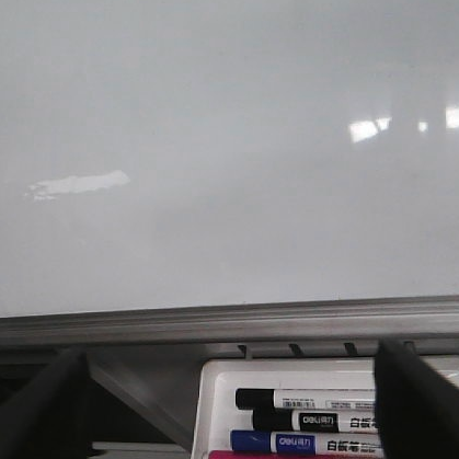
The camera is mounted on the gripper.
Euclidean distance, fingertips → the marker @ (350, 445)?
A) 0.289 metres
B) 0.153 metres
A
